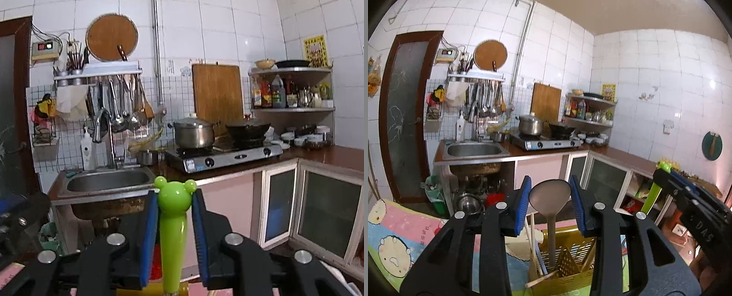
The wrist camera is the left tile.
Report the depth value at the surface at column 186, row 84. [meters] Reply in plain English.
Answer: I'd estimate 1.68 m.
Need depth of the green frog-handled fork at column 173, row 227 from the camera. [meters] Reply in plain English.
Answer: Looks like 0.12 m.
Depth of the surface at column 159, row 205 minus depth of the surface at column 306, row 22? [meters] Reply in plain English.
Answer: Just about -1.56 m.
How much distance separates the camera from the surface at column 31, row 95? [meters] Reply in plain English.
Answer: It's about 1.30 m away.
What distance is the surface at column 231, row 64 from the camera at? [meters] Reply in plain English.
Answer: Somewhere near 1.80 m.
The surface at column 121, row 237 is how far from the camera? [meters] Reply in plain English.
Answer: I'd say 0.08 m.
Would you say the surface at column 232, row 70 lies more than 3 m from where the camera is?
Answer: no
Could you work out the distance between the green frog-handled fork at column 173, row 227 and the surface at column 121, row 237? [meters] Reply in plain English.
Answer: Around 0.05 m.
